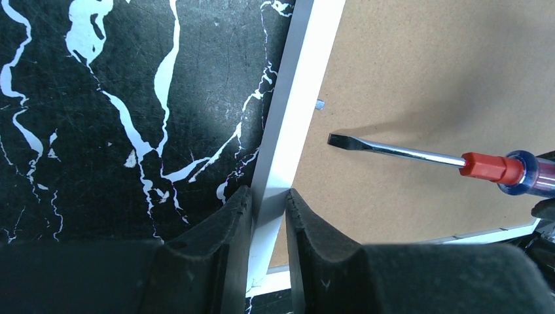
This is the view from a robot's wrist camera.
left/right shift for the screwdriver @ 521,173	13 cm to the right
